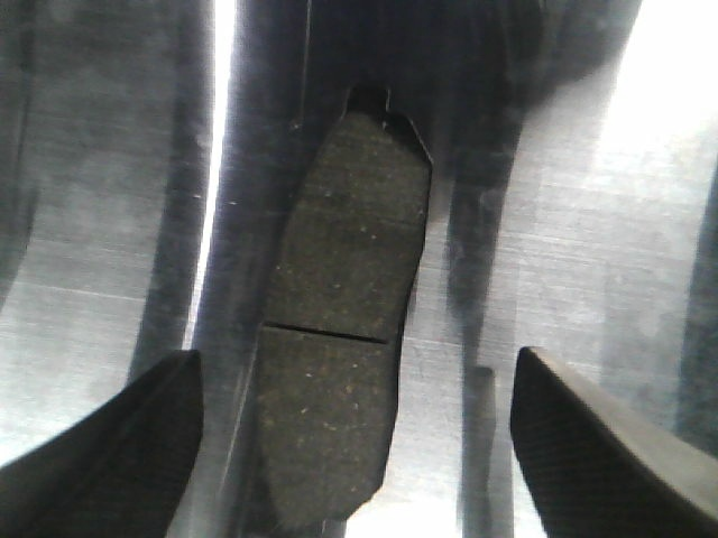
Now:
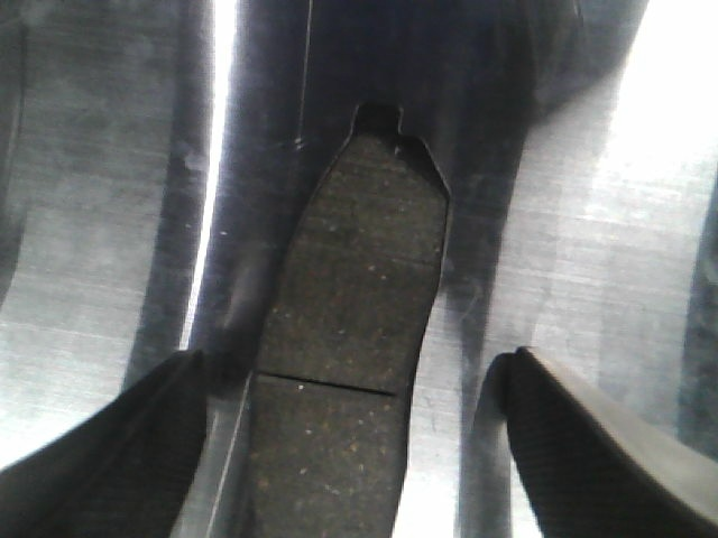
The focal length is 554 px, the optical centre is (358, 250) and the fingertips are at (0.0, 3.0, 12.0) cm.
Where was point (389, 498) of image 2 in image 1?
[381, 433]
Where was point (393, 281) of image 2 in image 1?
[382, 240]
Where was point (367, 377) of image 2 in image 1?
[360, 325]
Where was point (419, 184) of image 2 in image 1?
[404, 154]
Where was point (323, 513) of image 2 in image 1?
[322, 448]
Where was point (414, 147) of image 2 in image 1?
[400, 122]
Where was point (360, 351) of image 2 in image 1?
[354, 303]
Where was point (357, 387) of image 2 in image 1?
[351, 334]
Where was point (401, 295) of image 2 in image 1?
[389, 252]
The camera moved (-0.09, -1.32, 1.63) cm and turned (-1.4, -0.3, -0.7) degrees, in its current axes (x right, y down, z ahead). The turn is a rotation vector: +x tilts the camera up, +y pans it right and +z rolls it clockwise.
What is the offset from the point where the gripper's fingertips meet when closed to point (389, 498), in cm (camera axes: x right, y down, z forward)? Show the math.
In image 1: (381, 433)
Lens distortion: small
With the camera's turn undone = (381, 433) rotated by (1.4, 0.3, 0.7) degrees = (382, 418)
Disparity in y = 418 - 498 = -80 px
Pixels from centre = 418 - 250 = 168 px
Depth = (focal length * move down - pixels from centre * move ahead) / disparity = (554 * (-1.32) - 168 * 1.63) / (-80) = (-731.28 - 273.84) / (-80) = -1005.12 / (-80) = 12.6 cm
Right of the camera = (x - centre x) * depth / focal length = (389 - 358) * 12.6 / 554 = 0.7 cm
Down from the camera = (y - centre y) * depth / focal length = (498 - 250) * 12.6 / 554 = 5.6 cm
From the fingertips = (right, down, depth) - fingertips = (0.7, 5.6, 12.6) - (0.0, 3.0, 12.0) = (0.7, 2.6, 0.6) cm
Is that point where the fingertips would close? no
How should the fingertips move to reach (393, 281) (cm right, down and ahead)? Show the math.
In image 1: (382, 240)
Lens distortion: small
With the camera's turn undone = (382, 240) rotated by (1.4, 0.3, 0.7) degrees = (385, 227)
Disparity in y = 227 - 281 = -54 px
Pixels from centre = 227 - 250 = -23 px
Depth = (focal length * move down - pixels from centre * move ahead) / disparity = (554 * (-1.32) - (-23) * 1.63) / (-54) = (-731.28 - (-37.49)) / (-54) = -693.79 / (-54) = 12.8 cm
Right of the camera = (x - centre x) * depth / focal length = (393 - 358) * 12.8 / 554 = 0.8 cm
Down from the camera = (y - centre y) * depth / focal length = (281 - 250) * 12.8 / 554 = 0.7 cm
From the fingertips = (right, down, depth) - fingertips = (0.8, 0.7, 12.8) - (0.0, 3.0, 12.0) = (0.8, -2.3, 0.8) cm
Is that point where the fingertips would close? no
